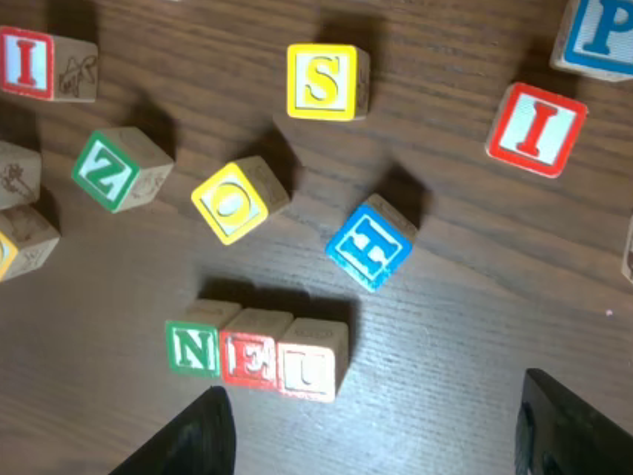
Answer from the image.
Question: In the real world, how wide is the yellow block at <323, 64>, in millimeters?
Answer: Around 29 mm, I'd say.

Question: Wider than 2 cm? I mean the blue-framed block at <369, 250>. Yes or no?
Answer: yes

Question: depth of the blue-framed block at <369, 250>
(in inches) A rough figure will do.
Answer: Approximately 8 in.

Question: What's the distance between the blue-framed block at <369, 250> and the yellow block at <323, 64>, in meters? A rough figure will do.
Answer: Close to 0.08 m.

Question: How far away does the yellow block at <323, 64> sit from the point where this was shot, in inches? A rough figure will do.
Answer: Around 8 in.

